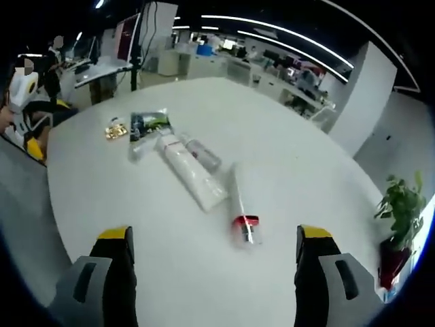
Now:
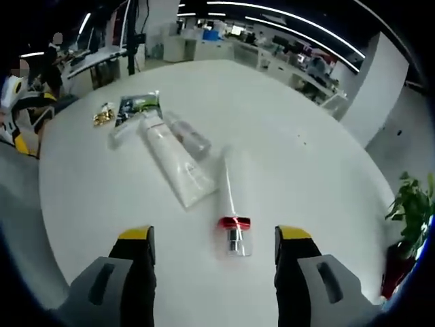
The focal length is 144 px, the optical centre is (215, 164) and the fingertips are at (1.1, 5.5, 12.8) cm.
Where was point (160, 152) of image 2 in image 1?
[180, 168]
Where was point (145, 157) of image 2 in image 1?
[165, 171]
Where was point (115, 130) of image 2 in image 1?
[133, 145]
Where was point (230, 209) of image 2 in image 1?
[240, 211]
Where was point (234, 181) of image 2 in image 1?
[245, 189]
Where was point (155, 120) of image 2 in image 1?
[170, 138]
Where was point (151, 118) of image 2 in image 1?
[166, 136]
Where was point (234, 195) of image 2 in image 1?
[244, 200]
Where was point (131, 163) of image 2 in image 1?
[152, 176]
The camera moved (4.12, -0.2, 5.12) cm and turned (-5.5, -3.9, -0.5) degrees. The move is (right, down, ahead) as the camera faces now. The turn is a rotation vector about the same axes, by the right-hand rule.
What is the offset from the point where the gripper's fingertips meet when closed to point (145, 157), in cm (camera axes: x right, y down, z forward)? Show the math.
Match in image 1: (165, 171)
Lens distortion: too large to triangulate
Depth ≈ 23.5 cm
Right of the camera ≈ -12.3 cm
Down from the camera ≈ -1.3 cm
From the fingertips = (right, down, depth) − fingertips = (-12.3, -1.3, 23.5) − (1.1, 5.5, 12.8) = (-13.4, -6.8, 10.7) cm
If I closed now, would that point be between the fingertips? no
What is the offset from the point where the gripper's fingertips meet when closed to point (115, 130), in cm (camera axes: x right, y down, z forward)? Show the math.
Match in image 1: (133, 145)
Lens distortion: too large to triangulate
Depth ≈ 22.4 cm
Right of the camera ≈ -19.1 cm
Down from the camera ≈ -6.5 cm
From the fingertips = (right, down, depth) − fingertips = (-19.1, -6.5, 22.4) − (1.1, 5.5, 12.8) = (-20.2, -12.0, 9.6) cm
If I closed now, would that point be between the fingertips? no
